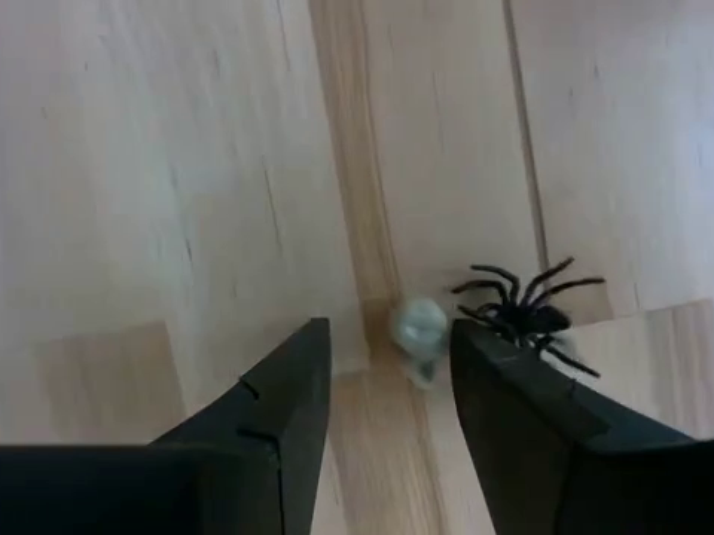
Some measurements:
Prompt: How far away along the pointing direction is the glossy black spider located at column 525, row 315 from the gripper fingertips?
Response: 0.6 cm

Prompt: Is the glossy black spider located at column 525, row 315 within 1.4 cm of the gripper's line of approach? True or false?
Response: False

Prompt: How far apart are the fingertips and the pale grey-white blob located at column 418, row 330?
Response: 0.6 cm

